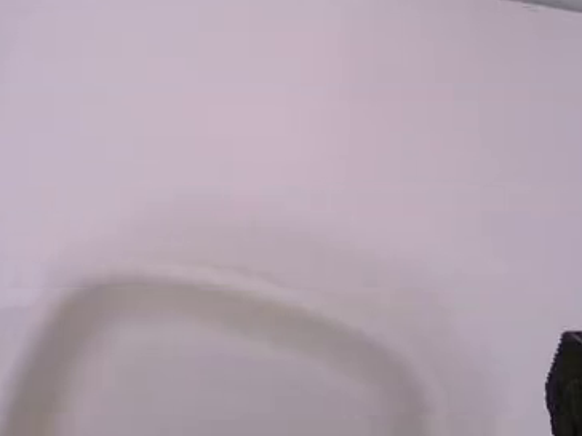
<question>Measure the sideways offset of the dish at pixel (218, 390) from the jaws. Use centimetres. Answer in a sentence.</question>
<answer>The left/right displacement of the dish at pixel (218, 390) relative to the tool tip is 1.8 centimetres to the left.</answer>
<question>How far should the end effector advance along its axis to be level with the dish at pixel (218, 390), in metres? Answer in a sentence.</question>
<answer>The along-axis distance from the fingertips to the dish at pixel (218, 390) works out to 0.152 metres.</answer>
